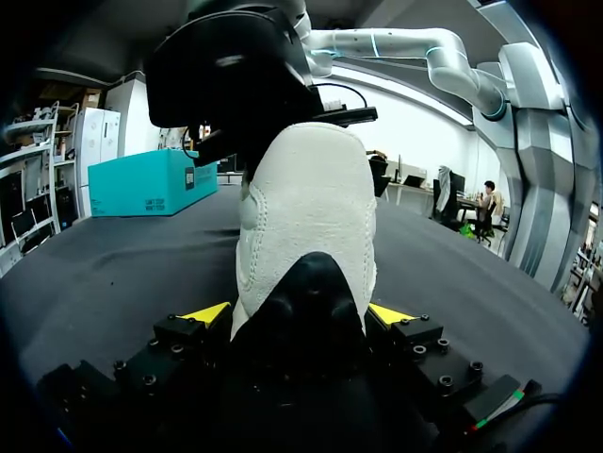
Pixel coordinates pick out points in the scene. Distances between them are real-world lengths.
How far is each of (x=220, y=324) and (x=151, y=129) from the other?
4089 mm

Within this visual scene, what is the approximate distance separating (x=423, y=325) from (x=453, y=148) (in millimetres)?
4942

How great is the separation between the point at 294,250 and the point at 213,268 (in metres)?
0.14

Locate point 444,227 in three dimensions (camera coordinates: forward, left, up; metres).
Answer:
(0.412, -0.368, 0.008)

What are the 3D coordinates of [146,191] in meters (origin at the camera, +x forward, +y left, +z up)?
(0.322, 0.324, 0.084)

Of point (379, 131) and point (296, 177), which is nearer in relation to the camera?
point (296, 177)

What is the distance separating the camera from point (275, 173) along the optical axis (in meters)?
0.09

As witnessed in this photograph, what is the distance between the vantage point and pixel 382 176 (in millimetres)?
1942

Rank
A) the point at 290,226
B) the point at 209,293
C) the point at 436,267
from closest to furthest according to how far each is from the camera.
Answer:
the point at 290,226, the point at 209,293, the point at 436,267

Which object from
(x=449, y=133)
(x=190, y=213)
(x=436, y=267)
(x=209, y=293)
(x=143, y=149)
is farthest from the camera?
(x=449, y=133)

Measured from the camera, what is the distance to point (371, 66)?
7.366ft

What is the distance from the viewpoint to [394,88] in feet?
8.20

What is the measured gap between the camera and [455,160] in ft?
10.71

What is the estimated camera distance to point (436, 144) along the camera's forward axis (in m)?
3.12

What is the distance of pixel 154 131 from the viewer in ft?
8.38

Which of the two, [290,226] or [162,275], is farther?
[162,275]

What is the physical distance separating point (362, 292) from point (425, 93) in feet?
13.39

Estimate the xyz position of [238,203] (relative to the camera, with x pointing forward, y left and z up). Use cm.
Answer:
(49.4, 15.8, 7.1)

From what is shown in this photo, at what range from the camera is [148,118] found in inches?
95.31

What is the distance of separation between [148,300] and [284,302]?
0.13 metres

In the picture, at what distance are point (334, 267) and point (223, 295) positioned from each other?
0.365 feet

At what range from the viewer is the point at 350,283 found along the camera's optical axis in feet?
0.27

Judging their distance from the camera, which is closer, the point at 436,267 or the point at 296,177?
the point at 296,177
